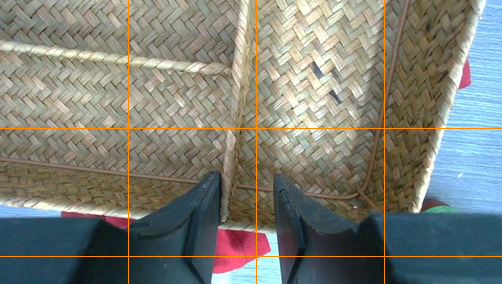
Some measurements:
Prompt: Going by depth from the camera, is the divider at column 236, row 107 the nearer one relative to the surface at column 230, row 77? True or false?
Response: true

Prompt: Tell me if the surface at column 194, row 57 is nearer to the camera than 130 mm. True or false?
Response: false

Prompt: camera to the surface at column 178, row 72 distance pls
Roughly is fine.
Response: 176 mm

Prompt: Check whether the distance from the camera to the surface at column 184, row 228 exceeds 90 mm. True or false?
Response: false

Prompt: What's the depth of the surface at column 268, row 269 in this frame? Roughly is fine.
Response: 274 mm

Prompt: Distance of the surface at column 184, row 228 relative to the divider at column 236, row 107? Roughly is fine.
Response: 69 mm

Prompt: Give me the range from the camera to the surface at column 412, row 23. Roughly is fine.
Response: 158 mm

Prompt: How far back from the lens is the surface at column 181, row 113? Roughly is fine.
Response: 184 mm

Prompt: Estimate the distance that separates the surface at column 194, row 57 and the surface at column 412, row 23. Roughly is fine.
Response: 140 mm

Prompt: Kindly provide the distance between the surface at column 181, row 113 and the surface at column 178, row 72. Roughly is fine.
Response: 28 mm

